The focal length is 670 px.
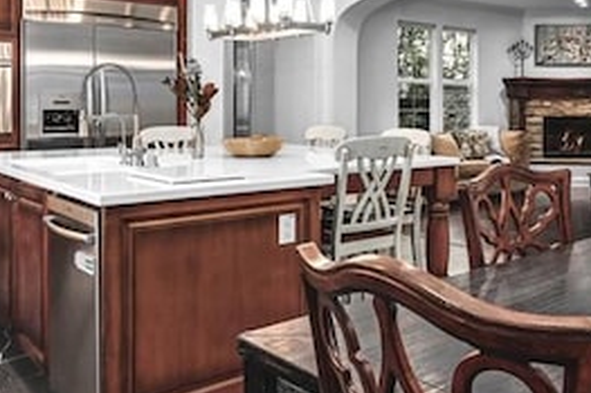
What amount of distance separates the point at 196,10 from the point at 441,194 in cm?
353

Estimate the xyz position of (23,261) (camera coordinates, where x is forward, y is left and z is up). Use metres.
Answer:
(3.23, 1.11, -0.25)

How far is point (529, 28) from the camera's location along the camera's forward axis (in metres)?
9.26

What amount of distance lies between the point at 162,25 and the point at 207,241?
3.87m

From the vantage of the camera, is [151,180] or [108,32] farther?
[108,32]

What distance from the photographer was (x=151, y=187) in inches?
94.4

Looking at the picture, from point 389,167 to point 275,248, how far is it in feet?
2.16

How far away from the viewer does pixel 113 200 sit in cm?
227

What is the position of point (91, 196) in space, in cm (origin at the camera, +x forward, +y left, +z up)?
(231, 61, 1)

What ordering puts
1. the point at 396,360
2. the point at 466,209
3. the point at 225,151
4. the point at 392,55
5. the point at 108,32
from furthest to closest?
the point at 392,55 > the point at 108,32 > the point at 225,151 > the point at 466,209 > the point at 396,360

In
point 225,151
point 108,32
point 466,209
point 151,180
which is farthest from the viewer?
point 108,32

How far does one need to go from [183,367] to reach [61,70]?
3.70 meters

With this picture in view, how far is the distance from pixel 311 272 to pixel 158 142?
13.1 ft

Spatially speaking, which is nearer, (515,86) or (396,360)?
(396,360)

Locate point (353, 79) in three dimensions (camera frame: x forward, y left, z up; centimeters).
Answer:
(697, -63, 123)

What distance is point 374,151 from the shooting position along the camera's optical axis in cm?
285

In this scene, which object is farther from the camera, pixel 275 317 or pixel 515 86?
pixel 515 86

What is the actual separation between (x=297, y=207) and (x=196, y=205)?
428 millimetres

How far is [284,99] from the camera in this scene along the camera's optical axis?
7262 mm

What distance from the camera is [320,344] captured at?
0.92 metres

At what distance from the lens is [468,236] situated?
1980 mm

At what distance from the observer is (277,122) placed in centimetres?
740

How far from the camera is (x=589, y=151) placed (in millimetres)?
9062
